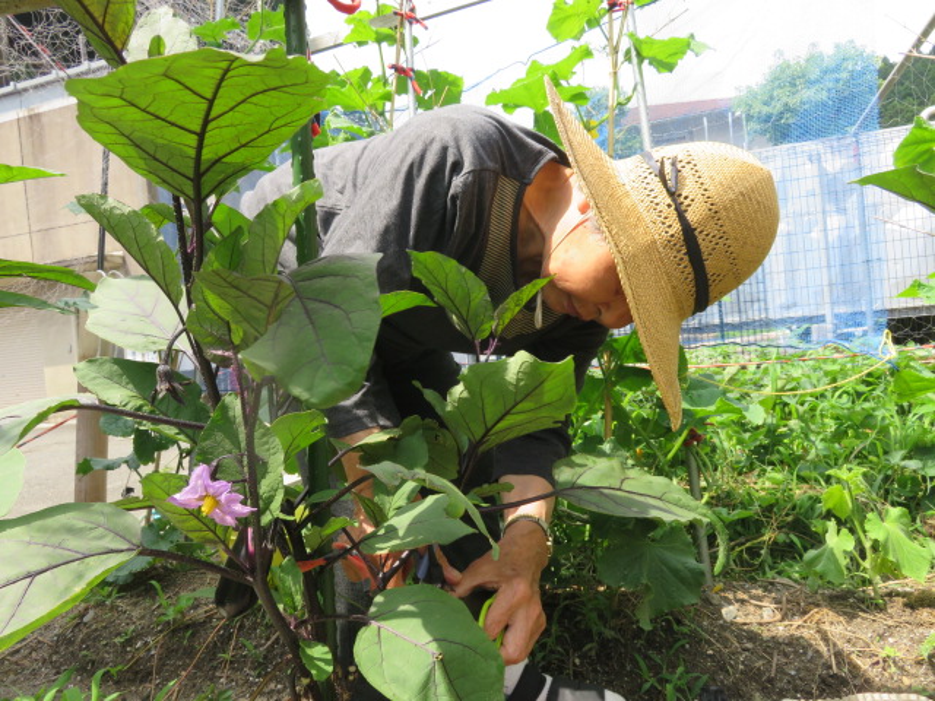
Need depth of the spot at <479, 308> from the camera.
94.7cm

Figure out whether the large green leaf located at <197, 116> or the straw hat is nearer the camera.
the large green leaf

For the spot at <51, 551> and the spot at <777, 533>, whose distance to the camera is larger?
the spot at <777, 533>

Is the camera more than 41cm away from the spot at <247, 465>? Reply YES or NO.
YES

